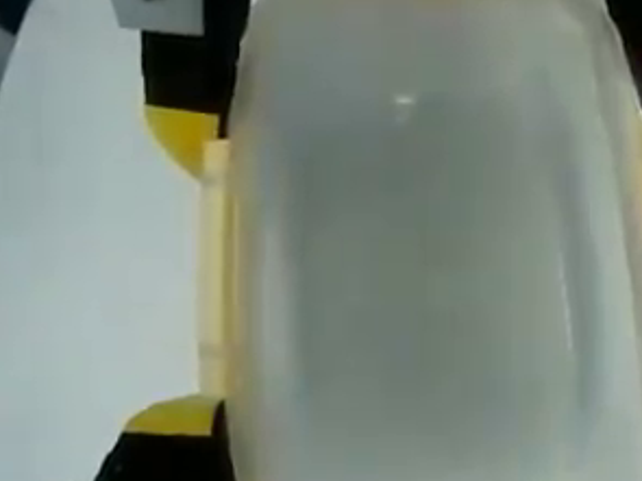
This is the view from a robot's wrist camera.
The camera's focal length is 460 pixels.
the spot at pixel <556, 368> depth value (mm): 128
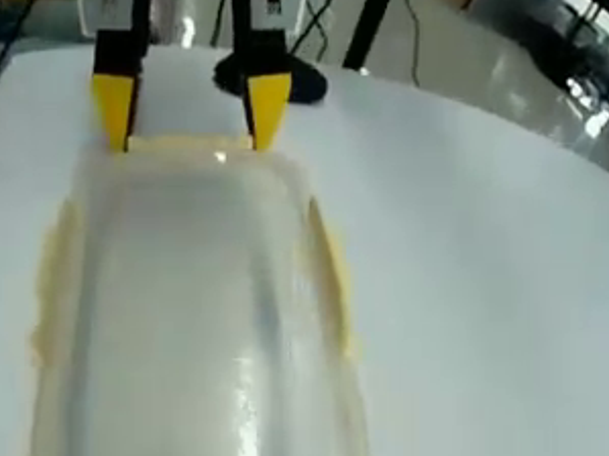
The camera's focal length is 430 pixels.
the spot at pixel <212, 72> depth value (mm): 388
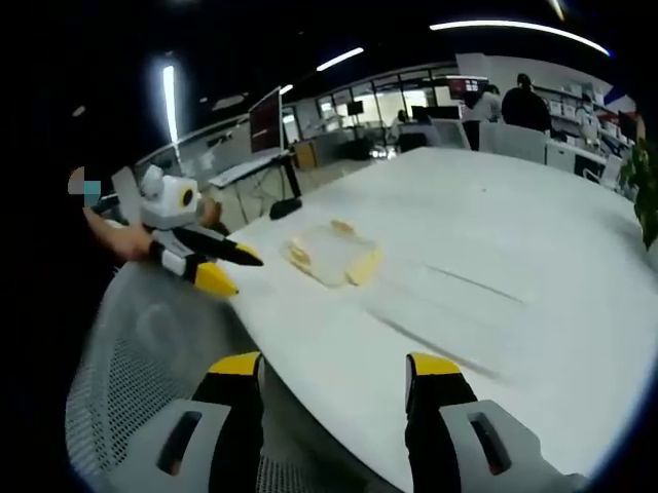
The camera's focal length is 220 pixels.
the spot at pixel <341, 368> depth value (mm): 195
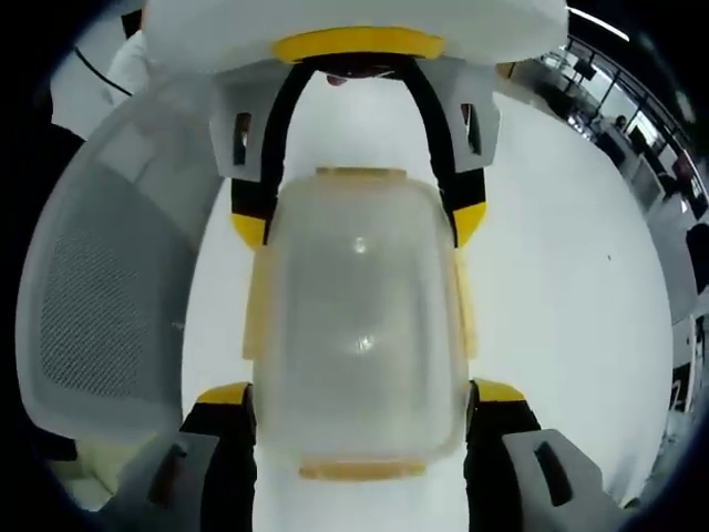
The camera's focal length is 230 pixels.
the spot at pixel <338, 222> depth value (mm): 173
